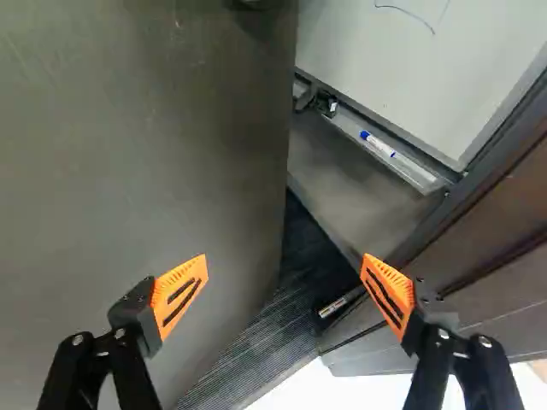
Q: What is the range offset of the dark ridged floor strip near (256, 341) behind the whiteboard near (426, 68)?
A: That's about 16.6 inches.
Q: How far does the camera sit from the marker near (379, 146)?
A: The camera is 22.6 inches from the marker near (379, 146).
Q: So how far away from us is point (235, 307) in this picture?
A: Point (235, 307) sits about 25.3 inches away.
